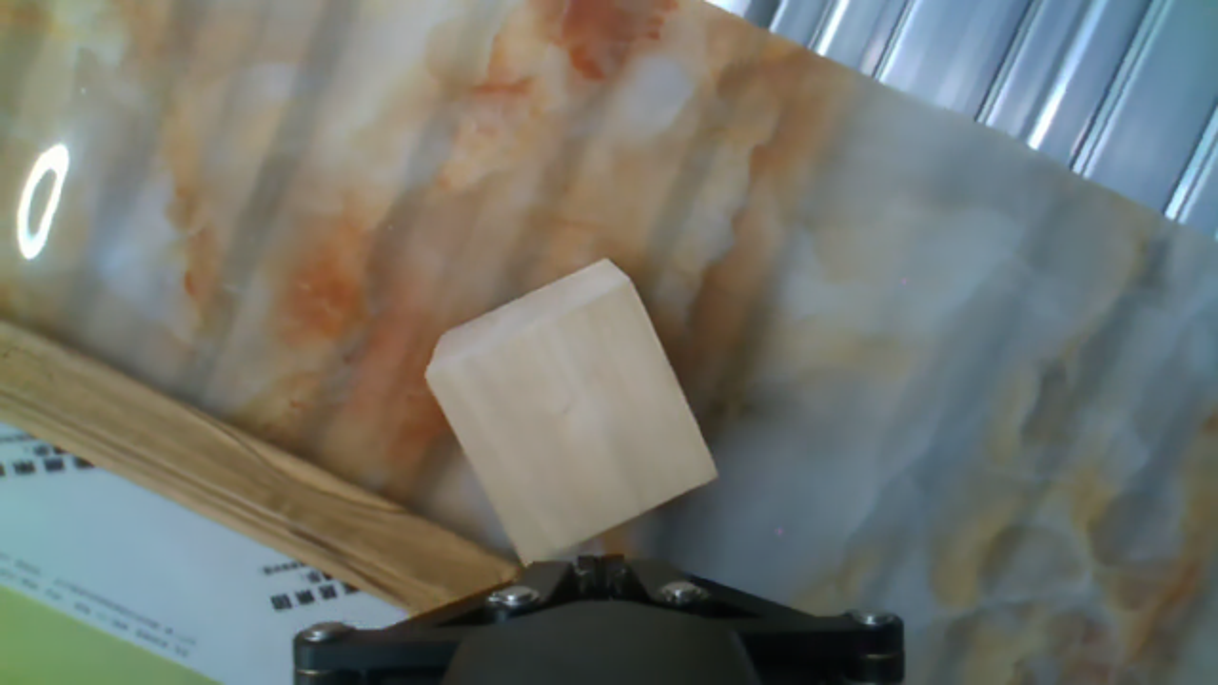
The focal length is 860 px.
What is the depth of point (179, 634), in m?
0.220
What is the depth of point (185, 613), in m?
0.225
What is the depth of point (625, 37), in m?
0.271
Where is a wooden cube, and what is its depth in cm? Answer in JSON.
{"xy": [552, 379], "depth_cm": 22.5}
